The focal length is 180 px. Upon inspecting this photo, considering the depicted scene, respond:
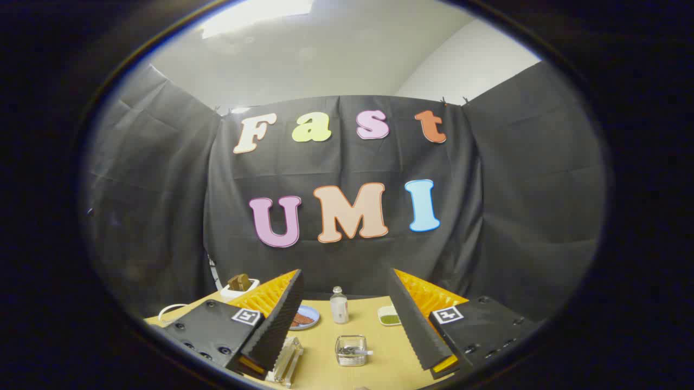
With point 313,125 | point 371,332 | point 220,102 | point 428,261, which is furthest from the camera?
point 220,102

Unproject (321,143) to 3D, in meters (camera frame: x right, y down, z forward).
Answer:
(-0.158, -0.380, 0.949)

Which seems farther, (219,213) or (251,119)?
(251,119)

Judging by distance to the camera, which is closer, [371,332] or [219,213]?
[371,332]

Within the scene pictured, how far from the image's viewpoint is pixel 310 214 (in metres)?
0.89

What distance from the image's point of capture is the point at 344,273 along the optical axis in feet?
2.76

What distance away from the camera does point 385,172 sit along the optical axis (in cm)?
92.7

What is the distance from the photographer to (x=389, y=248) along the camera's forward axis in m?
0.86

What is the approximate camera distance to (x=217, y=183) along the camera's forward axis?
0.90m

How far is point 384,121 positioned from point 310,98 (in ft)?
1.79

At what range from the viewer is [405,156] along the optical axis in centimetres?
94.3

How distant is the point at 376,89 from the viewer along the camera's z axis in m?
2.27

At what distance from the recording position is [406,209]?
894 mm

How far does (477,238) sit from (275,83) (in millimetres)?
2948

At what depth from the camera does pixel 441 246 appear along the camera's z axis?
0.83 meters

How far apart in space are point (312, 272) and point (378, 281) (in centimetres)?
34.5

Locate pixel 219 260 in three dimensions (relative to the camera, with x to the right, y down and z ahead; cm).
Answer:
(-81.2, 42.2, 82.7)

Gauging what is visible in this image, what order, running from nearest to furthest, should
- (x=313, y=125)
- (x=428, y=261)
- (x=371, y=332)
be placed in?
(x=371, y=332) → (x=428, y=261) → (x=313, y=125)

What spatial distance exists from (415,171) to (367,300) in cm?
81.8

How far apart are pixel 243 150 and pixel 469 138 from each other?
1484 mm

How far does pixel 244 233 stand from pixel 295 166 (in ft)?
1.71

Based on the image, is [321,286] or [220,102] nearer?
[321,286]

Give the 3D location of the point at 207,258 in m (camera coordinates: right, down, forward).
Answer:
(-0.913, 0.416, 0.814)
